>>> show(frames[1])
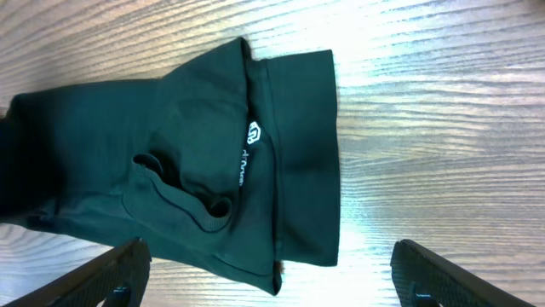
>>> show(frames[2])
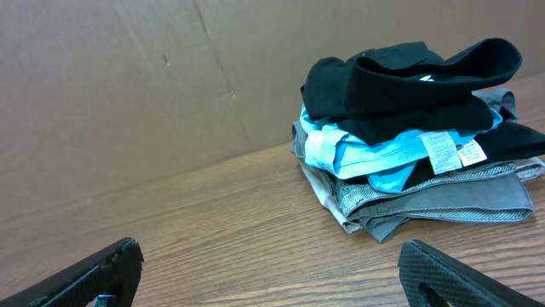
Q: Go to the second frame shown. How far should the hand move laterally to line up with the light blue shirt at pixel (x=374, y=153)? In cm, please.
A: right 11.2
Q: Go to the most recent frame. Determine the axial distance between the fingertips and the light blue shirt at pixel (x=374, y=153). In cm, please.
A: 20.3
